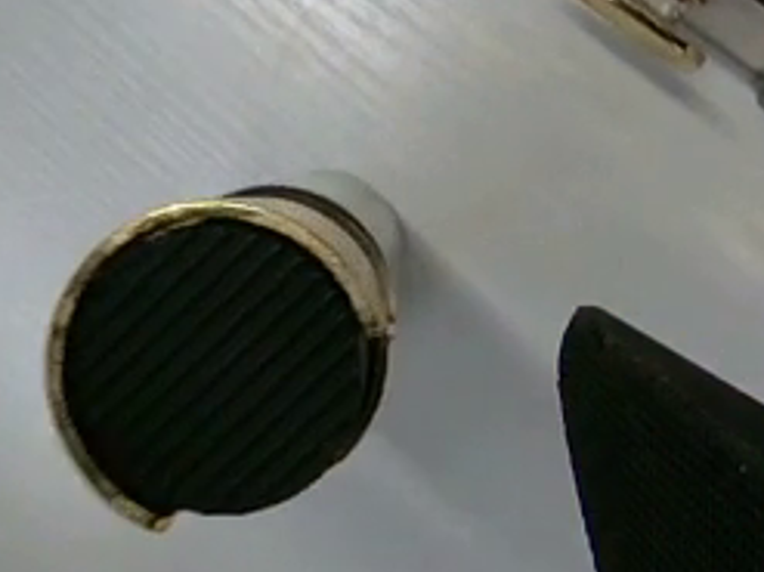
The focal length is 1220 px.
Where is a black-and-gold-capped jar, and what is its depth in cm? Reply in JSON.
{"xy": [227, 329], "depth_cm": 15.1}
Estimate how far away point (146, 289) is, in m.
0.152
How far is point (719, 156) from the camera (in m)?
0.303
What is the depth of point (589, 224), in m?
0.308
